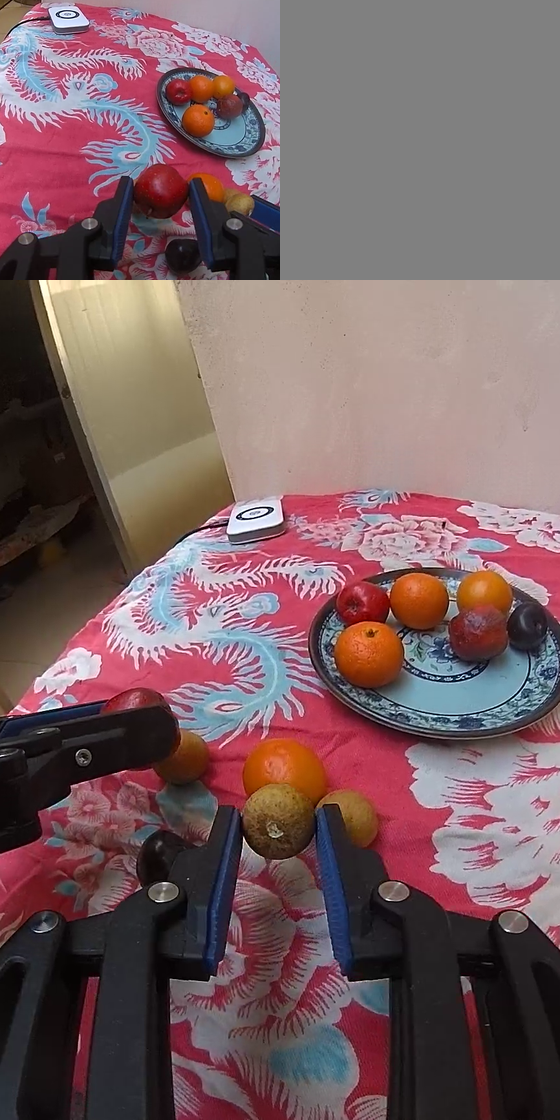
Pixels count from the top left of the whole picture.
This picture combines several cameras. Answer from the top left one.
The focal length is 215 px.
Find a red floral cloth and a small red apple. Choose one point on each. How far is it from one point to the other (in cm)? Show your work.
Red floral cloth: pixel (35, 113), depth ≈ 18.7 cm
Small red apple: pixel (179, 91), depth ≈ 23.2 cm
Gap in the image plane ≈ 14.6 cm
Depth gap = 23.2 - 18.7 = 4.5 cm
Distance = √(gap in the image plane² + depth gap²) = √(14.6² + 4.5²) = 15.3 cm
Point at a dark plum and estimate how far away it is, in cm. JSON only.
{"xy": [182, 256], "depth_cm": 12.4}
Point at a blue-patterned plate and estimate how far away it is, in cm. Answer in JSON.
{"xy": [241, 139], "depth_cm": 24.7}
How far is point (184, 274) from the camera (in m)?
0.13
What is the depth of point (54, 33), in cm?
28.4
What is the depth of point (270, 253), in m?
0.06
